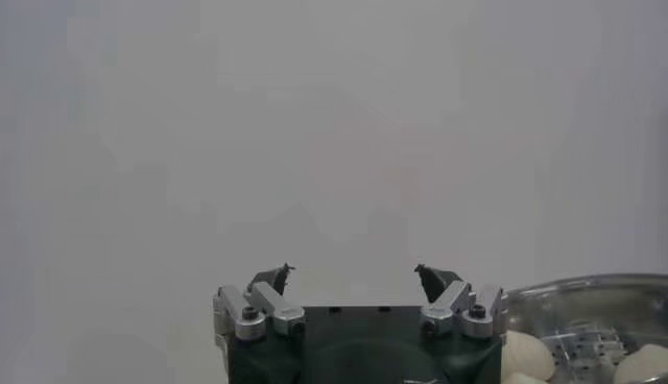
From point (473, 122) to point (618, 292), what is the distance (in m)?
0.427

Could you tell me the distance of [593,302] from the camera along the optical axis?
0.442m

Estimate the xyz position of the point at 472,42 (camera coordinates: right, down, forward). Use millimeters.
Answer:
(306, -338, 764)

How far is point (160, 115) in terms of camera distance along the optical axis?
650mm

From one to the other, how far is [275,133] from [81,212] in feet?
1.245

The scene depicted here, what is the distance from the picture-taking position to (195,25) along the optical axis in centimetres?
67.2

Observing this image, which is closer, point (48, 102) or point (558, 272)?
point (48, 102)

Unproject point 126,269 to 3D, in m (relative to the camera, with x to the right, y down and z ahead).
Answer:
(-0.382, 0.139, 0.623)

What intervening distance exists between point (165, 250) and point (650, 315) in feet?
2.371

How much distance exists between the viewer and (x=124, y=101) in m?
0.643

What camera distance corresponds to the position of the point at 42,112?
0.620m

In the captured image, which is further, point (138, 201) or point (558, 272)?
point (558, 272)

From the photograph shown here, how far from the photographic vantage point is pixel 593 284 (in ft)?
1.445

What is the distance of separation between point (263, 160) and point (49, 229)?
39.8 cm

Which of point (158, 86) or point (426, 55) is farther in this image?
point (426, 55)

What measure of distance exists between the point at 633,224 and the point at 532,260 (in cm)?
26.5

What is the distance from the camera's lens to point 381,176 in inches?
27.39

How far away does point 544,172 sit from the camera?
75.0cm

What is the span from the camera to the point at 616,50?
2.730 feet

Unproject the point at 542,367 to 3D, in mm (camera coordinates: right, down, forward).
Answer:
(240, 202, 394)

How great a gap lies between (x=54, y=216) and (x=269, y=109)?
0.434 m
